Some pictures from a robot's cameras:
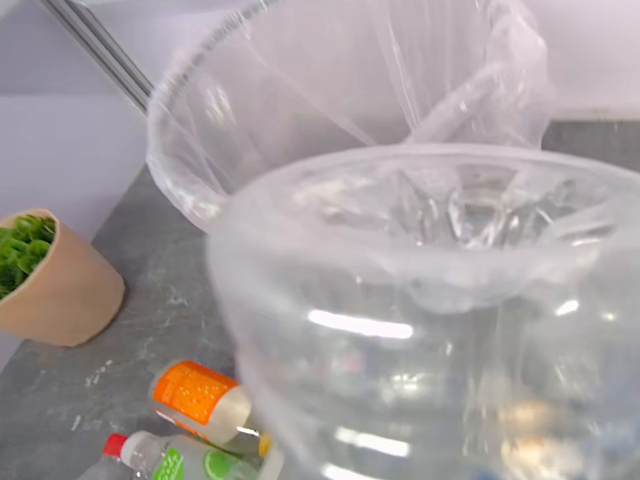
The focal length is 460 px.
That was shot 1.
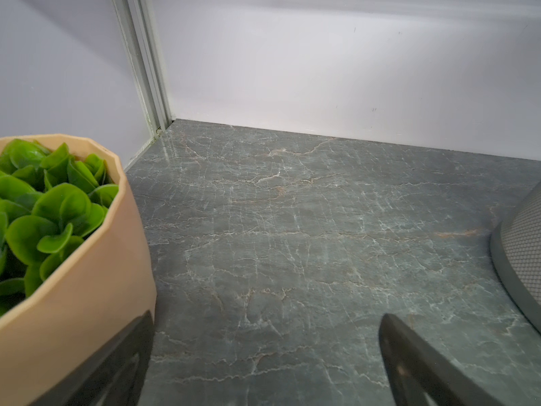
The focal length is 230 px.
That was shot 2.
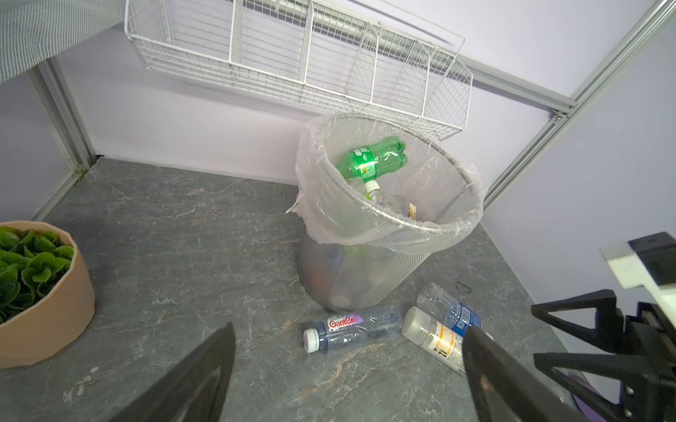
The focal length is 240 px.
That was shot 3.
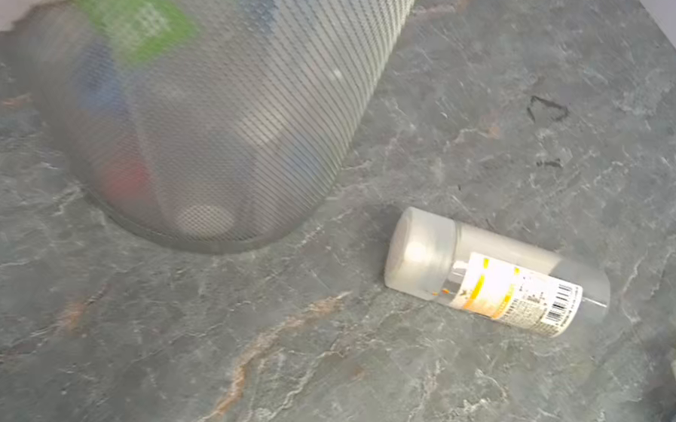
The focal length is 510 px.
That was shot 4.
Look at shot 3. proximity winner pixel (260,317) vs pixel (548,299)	pixel (260,317)
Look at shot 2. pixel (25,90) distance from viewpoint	8.8 inches
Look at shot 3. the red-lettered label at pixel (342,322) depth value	15.9 inches
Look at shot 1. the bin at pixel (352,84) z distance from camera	19.2 inches
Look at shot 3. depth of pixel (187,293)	16.1 inches
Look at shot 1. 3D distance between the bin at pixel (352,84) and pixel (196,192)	9.3 inches
